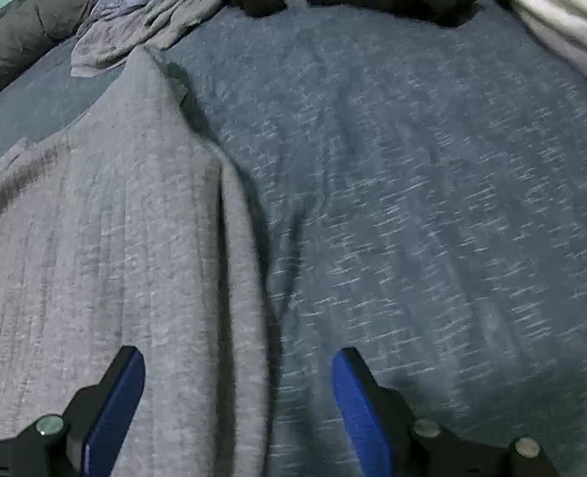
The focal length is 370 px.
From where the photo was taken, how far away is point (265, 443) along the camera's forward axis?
6.76 inches

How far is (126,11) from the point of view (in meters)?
0.556

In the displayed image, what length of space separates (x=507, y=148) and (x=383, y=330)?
6.38 inches

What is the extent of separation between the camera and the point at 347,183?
254 millimetres

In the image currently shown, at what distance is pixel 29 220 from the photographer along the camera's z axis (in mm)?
327

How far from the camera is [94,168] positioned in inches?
11.08

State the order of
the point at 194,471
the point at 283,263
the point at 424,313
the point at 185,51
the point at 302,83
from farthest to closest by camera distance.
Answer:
the point at 185,51
the point at 302,83
the point at 283,263
the point at 424,313
the point at 194,471

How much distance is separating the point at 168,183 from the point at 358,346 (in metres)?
0.155

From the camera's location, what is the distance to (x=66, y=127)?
41.4cm

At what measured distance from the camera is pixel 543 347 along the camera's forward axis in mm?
157

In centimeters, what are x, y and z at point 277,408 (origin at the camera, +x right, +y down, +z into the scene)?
(-0.7, 9.2, 18.4)

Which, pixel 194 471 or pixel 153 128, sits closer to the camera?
pixel 194 471

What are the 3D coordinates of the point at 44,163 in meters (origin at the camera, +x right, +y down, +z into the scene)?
(-0.298, -0.098, 0.367)

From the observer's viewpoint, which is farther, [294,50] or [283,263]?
[294,50]

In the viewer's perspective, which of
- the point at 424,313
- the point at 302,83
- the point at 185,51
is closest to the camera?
the point at 424,313

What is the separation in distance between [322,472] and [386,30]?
15.69 inches

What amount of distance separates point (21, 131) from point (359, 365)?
65.0 cm

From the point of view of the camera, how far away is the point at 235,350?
19.6 cm

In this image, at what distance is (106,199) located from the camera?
0.244 metres

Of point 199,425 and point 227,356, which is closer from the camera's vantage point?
point 199,425

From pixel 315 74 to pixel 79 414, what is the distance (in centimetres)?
33.6

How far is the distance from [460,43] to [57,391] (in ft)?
1.484

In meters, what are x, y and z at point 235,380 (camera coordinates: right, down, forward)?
(-0.030, 0.077, 0.187)
